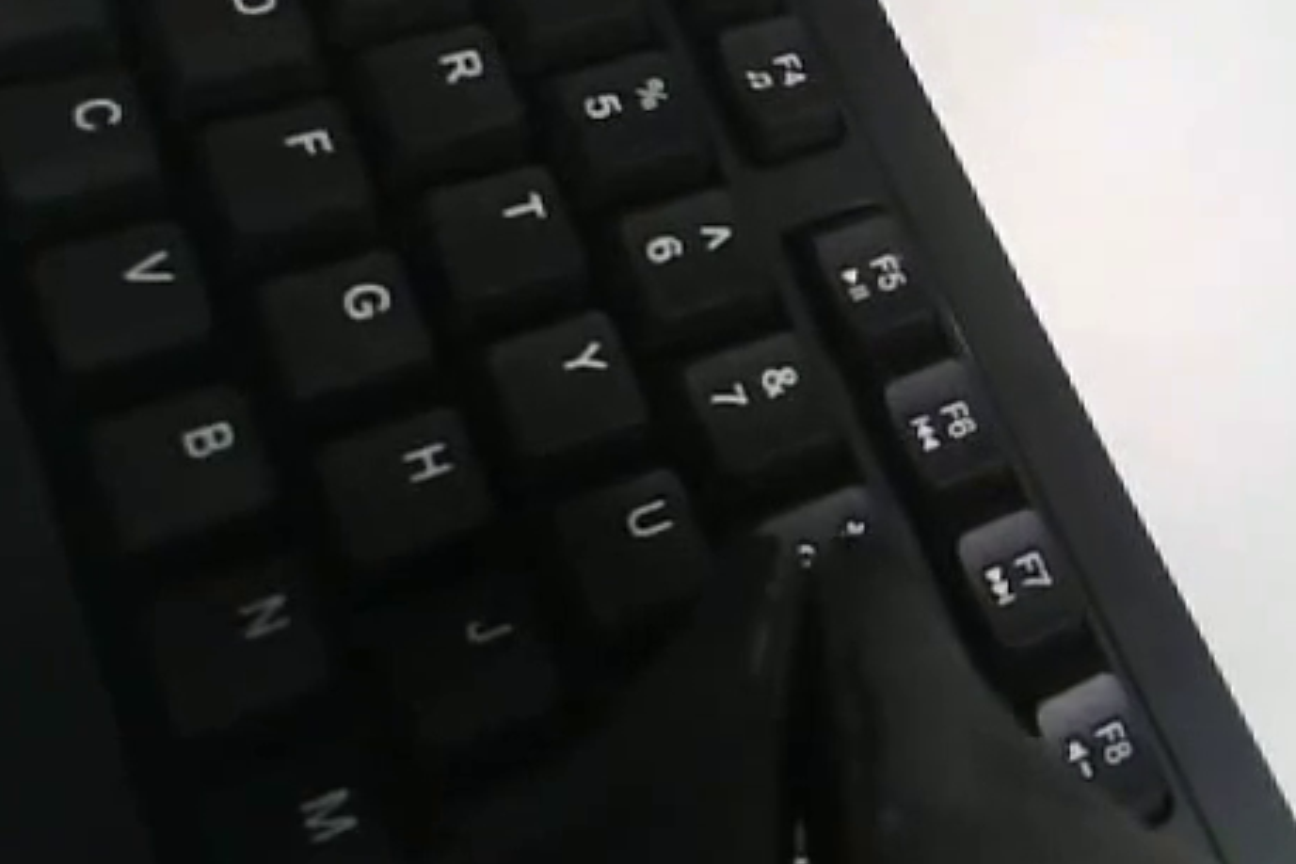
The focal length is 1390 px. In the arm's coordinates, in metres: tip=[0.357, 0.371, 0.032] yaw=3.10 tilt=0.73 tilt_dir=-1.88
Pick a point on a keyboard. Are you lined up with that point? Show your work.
Keyboard: at (439, 221)
Going straight down, the gripper lands at: (743, 724)
Error right in the picture ≈ -0.034 m
Error up in the picture ≈ 0.052 m
Picture right, in the arm's axes = (cos(yaw), sin(yaw)) = (cos(3.10), sin(3.10)) = (-0.999, 0.042)
Picture up, in the arm's axes = (-sin(yaw), cos(yaw)) = (-0.042, -0.999)
Move = error right × picture right + error up × picture up = -0.034 × (-0.999, 0.042) + 0.052 × (-0.042, -0.999) = (0.032, -0.053) m
Goal = tip + move = (0.357, 0.371) + (0.032, -0.053) = (0.389, 0.318) m
Distance to move = √(0.032² + (-0.053)²) = 0.062 m
Lined up (within 0.02 m)? 0.062 ≥ 0.02, so no
